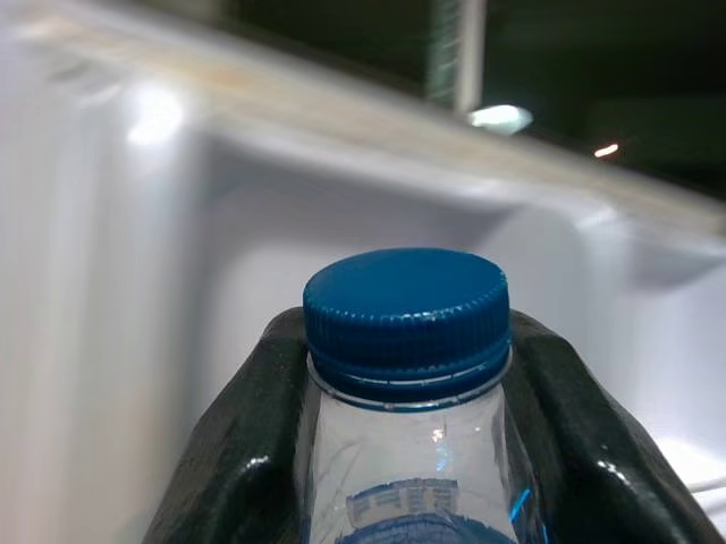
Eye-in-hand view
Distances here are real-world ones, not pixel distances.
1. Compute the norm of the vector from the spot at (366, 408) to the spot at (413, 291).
~1.7 cm
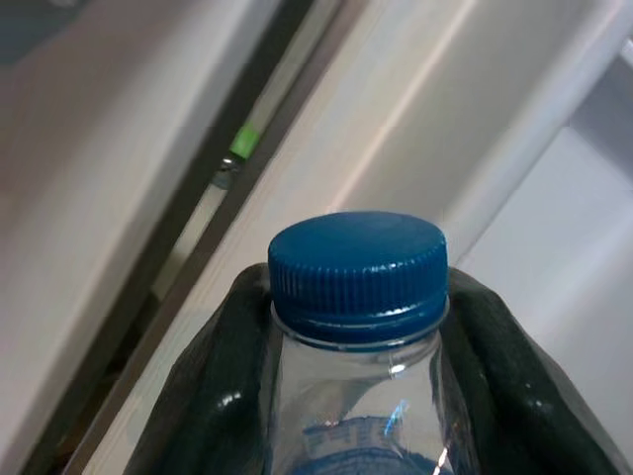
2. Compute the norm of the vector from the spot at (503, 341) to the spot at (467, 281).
~1.8 cm
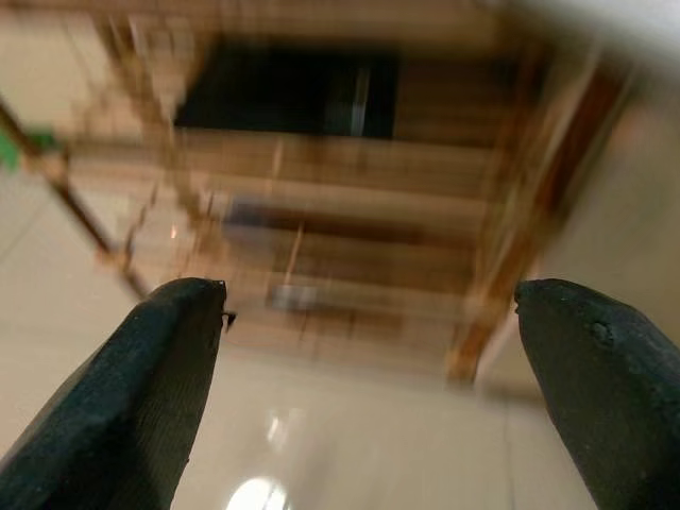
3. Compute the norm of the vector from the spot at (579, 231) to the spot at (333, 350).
~57.2 cm
